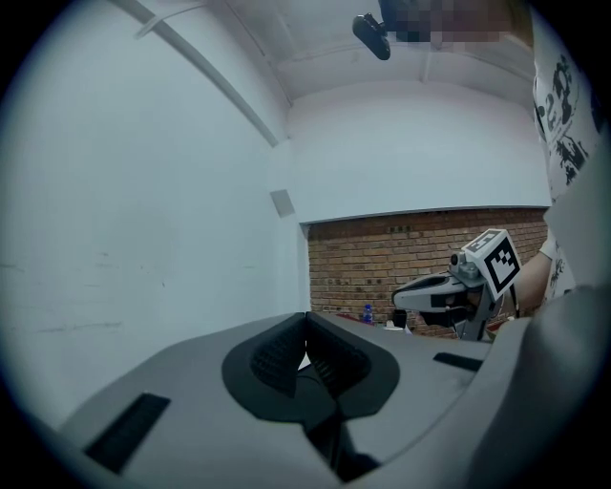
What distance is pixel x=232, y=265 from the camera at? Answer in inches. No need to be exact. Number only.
31
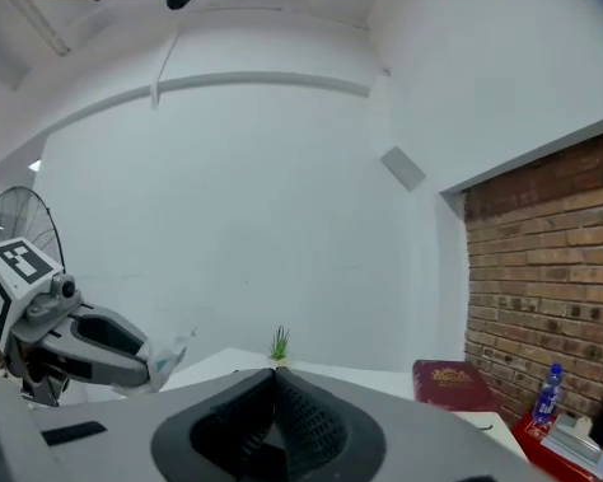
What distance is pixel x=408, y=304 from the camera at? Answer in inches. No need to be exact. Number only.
39
